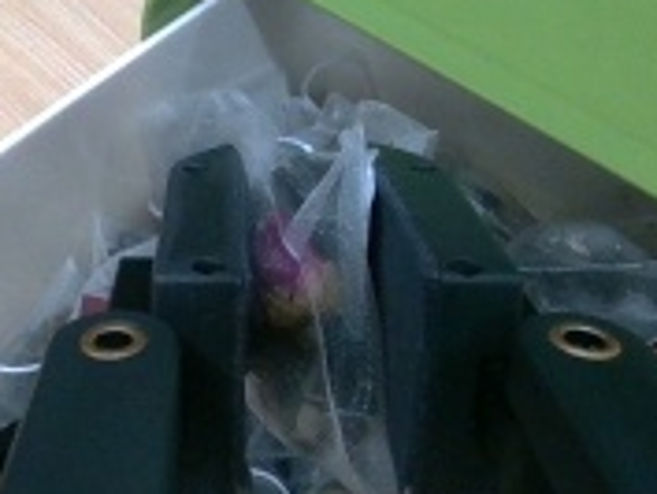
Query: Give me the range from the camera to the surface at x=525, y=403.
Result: 7.2 cm
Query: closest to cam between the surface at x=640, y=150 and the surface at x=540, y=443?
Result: the surface at x=540, y=443
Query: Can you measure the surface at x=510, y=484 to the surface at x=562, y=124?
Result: 7.7 cm
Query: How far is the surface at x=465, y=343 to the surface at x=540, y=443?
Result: 1.3 cm
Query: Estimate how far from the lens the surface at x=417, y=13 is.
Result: 15.6 cm
